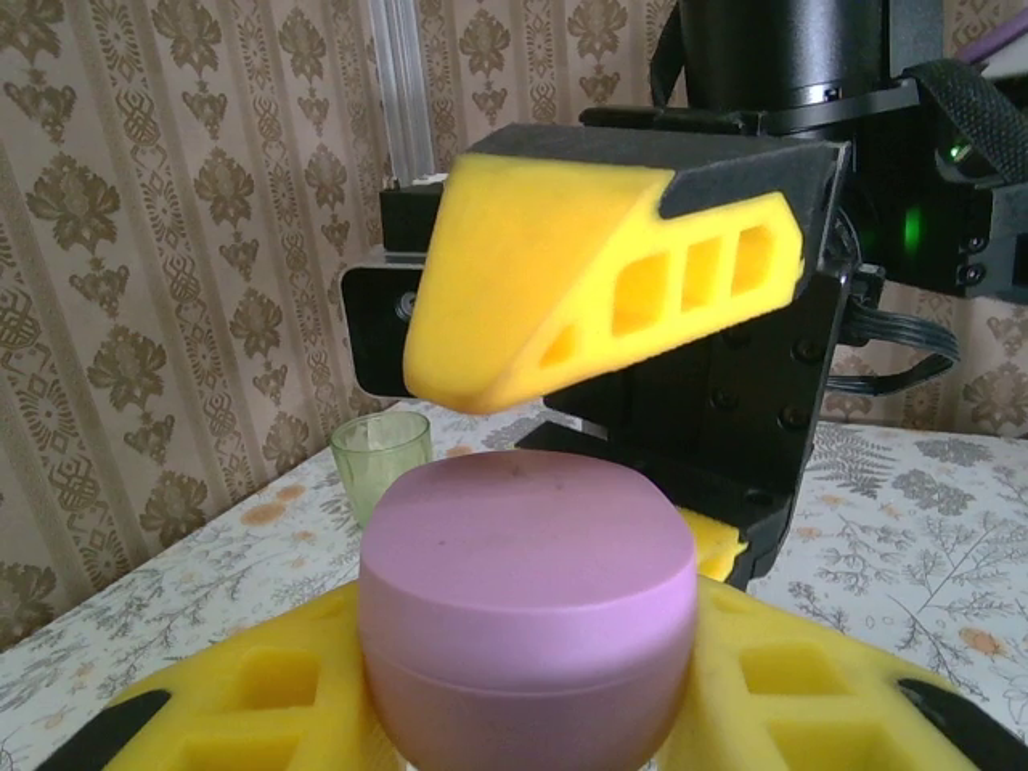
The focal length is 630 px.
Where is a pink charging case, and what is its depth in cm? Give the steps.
Location: (530, 577)
Edges: (360, 611), (694, 611)
Span in pixels = 694 - 360 = 334 px
Real span: about 3.5 cm
Distance from the camera = focal length * real span / span in pixels = 630 * 3.5 / 334 = 6.6 cm
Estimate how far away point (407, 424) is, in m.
0.552
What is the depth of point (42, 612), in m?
0.477
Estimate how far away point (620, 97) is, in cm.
70.3
